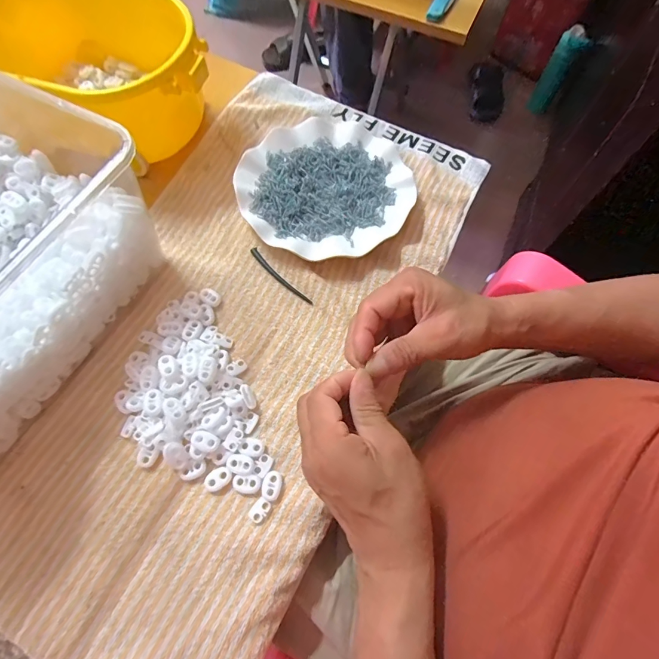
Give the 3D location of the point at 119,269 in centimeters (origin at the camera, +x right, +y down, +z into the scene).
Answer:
(-18.1, -5.2, 33.3)

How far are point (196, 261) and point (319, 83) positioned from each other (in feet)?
3.55

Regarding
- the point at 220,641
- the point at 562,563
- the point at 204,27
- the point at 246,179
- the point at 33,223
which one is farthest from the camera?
the point at 204,27

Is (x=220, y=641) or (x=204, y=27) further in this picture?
(x=204, y=27)

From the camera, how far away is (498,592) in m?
0.23

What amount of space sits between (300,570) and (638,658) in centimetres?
20.6

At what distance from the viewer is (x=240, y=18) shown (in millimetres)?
1368

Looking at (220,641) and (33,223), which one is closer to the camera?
(220,641)

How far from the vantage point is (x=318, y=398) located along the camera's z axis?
265 millimetres

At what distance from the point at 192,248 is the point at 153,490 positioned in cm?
23.4

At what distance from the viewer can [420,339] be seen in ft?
0.93

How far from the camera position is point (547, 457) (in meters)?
0.26

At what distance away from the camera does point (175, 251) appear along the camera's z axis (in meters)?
0.40

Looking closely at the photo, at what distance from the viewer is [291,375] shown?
0.36 meters

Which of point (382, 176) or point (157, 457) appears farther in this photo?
point (382, 176)

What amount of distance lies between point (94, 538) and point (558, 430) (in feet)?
1.18

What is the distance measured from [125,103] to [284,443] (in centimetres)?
34.3

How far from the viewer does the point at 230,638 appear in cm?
27.7

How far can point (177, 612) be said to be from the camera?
11.18 inches

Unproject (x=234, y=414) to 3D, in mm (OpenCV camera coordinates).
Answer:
(-82, 73, 333)

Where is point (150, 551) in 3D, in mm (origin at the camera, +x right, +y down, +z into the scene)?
(-139, 172, 299)

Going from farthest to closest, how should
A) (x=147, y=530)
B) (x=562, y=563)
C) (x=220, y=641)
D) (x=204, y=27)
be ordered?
(x=204, y=27) → (x=147, y=530) → (x=220, y=641) → (x=562, y=563)

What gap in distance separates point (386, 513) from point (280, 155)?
14.92 inches
